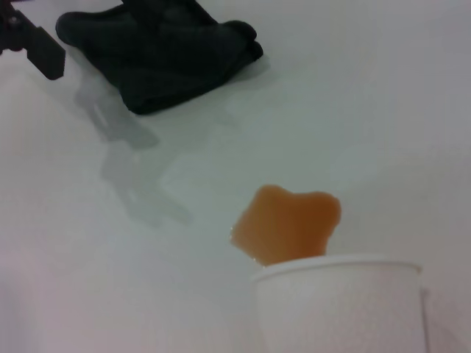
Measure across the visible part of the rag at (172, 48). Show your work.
Physical span: about 11.2 cm
Opposite edges: (94, 66), (254, 30)
Apparent span = sqrt((254 - 94)^2 + (66 - 30)^2) = 164 px
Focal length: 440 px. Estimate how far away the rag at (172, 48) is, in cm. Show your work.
Depth = focal length * physical span / apparent span = 440 * 11.2 / 164 = 30.0 cm
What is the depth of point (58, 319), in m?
0.23
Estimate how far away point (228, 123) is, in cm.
28.5
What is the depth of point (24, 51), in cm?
34.3
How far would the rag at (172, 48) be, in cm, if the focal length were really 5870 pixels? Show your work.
Depth = focal length * physical span / apparent span = 5870 * 11.2 / 164 = 400.9 cm
